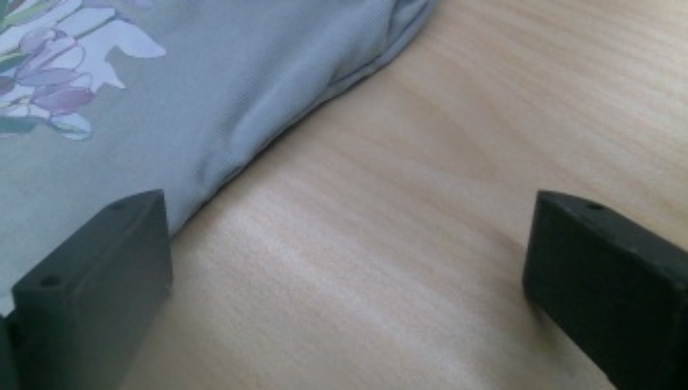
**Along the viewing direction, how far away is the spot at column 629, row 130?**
12.8 centimeters

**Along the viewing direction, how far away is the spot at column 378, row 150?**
11.9 centimeters

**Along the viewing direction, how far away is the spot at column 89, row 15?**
13.4 centimeters

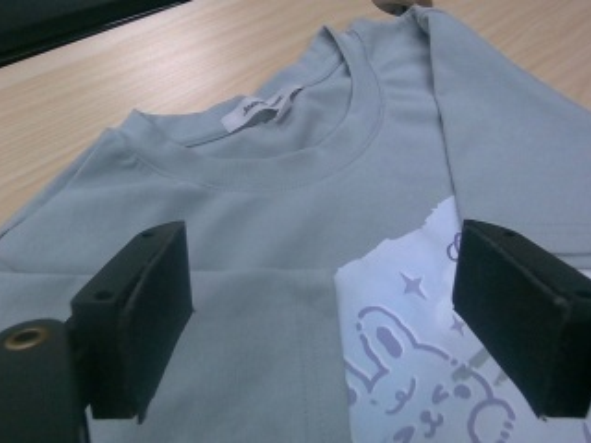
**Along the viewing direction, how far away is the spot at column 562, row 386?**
7.3 centimeters

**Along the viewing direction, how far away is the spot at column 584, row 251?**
20.1 centimeters

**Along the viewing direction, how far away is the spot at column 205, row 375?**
16.3 centimeters

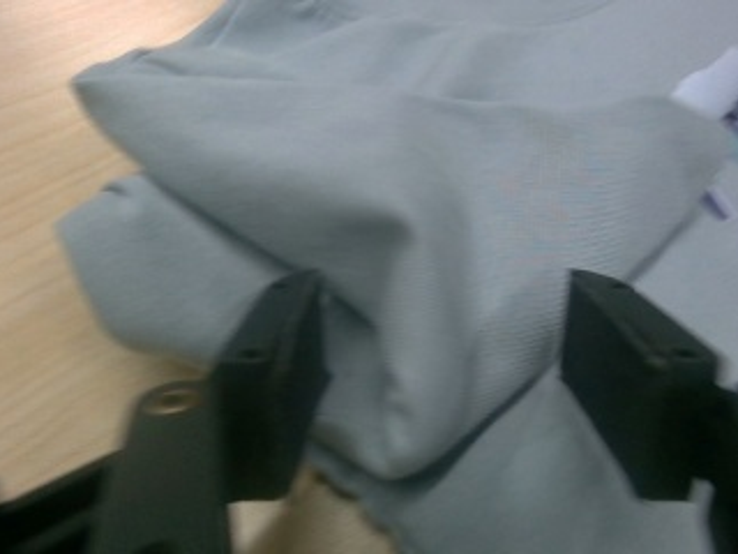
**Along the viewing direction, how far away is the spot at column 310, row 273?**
9.3 centimeters

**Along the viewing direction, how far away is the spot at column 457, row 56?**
16.0 centimeters

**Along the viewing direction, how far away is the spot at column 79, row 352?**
11.4 centimeters

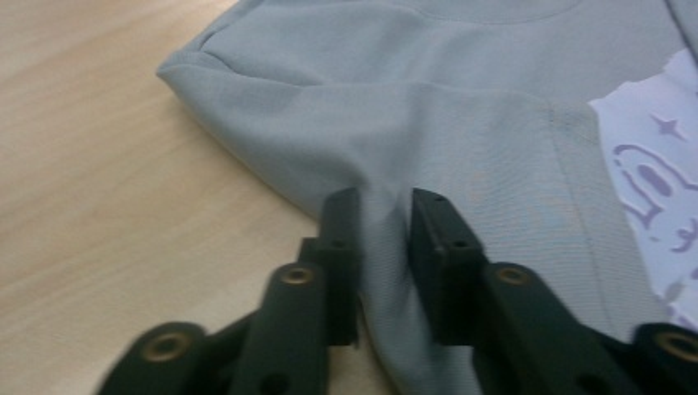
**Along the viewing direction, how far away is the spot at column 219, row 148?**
11.9 centimeters

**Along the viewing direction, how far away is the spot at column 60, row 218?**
10.9 centimeters

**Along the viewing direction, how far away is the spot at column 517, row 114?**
12.4 centimeters

